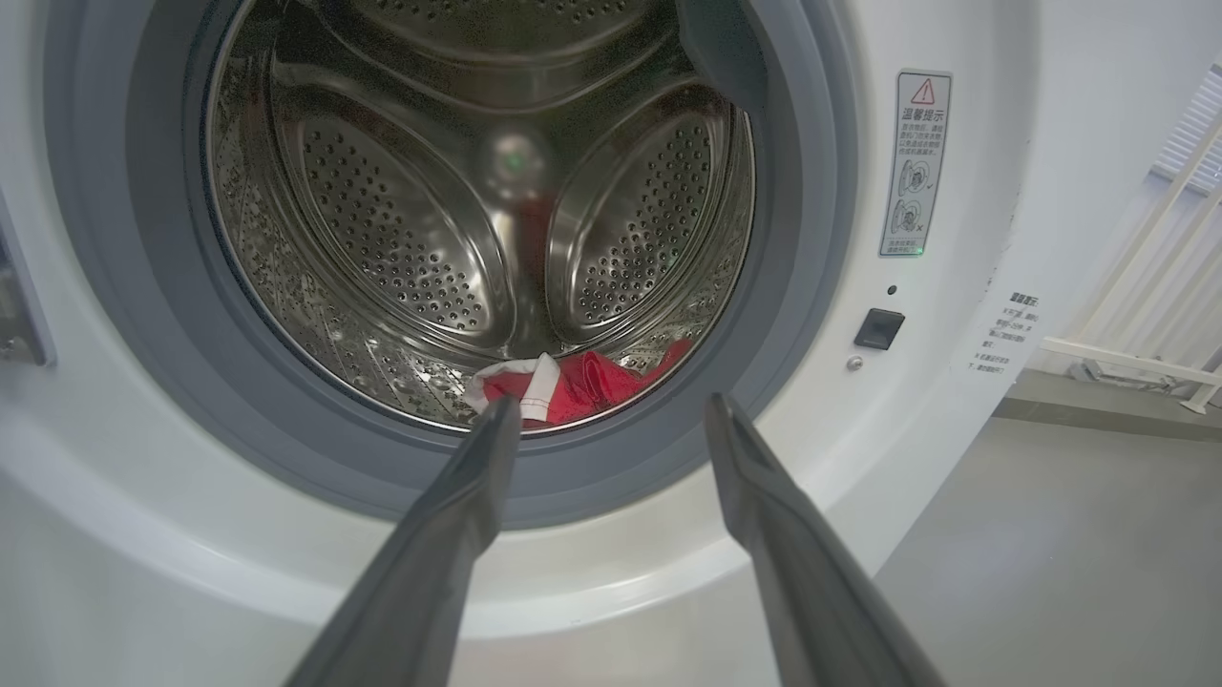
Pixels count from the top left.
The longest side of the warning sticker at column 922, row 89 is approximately 8.0 cm.
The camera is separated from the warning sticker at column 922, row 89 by 19.1 cm.
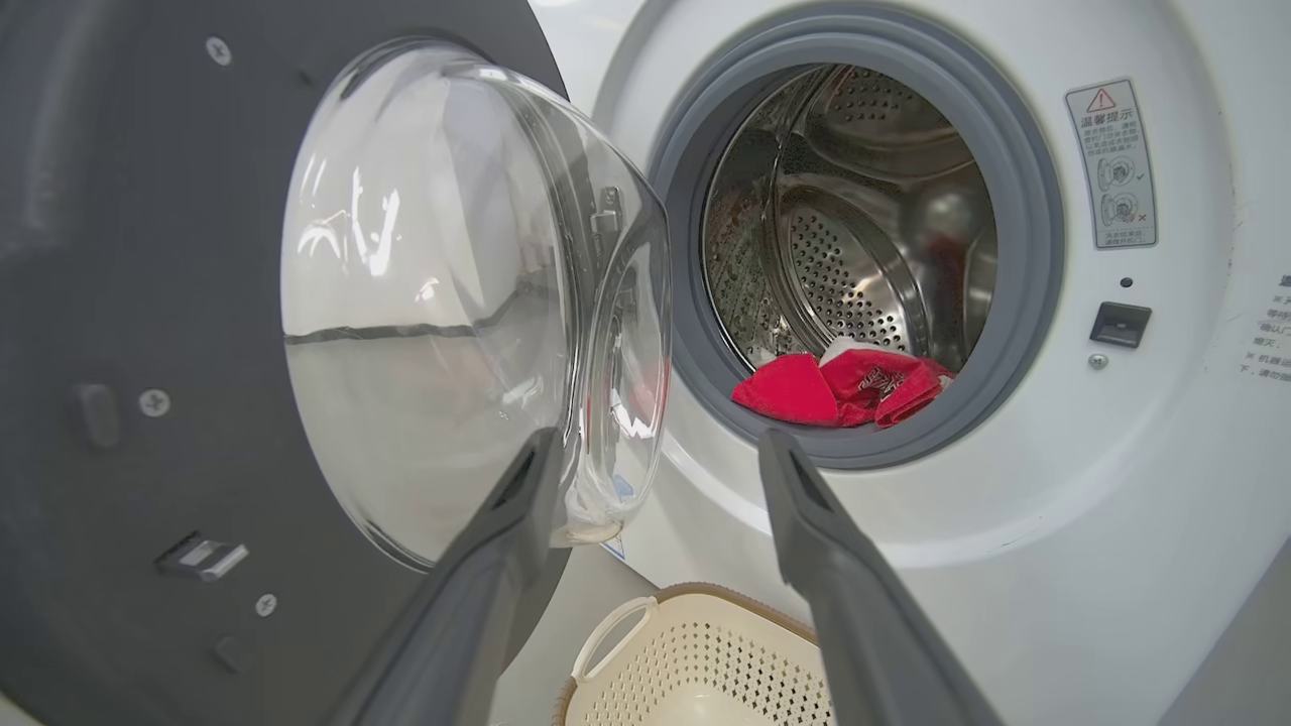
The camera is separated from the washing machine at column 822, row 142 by 67.4 cm.
